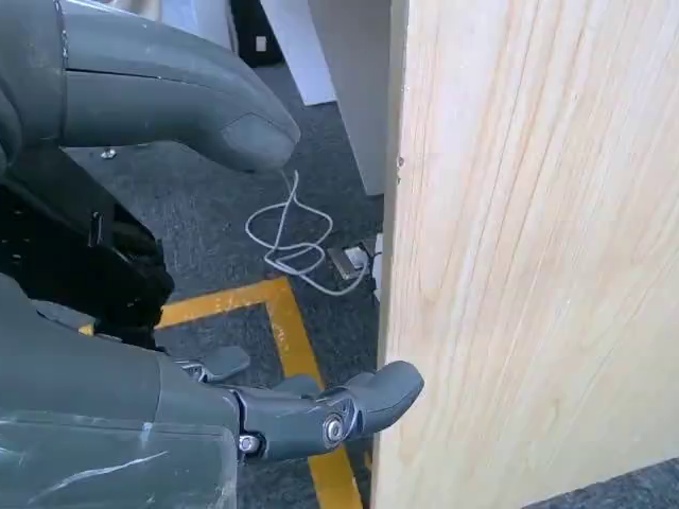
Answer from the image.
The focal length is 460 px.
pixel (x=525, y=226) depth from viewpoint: 12 in
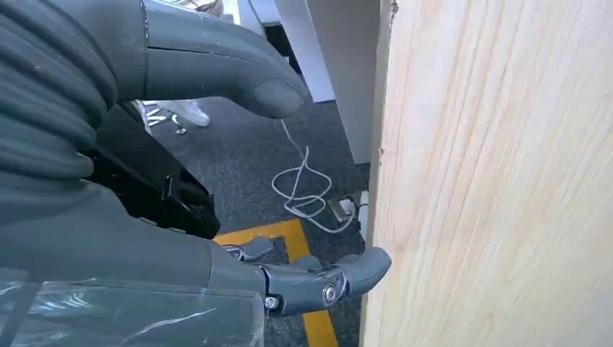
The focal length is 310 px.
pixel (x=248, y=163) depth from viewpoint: 52 in
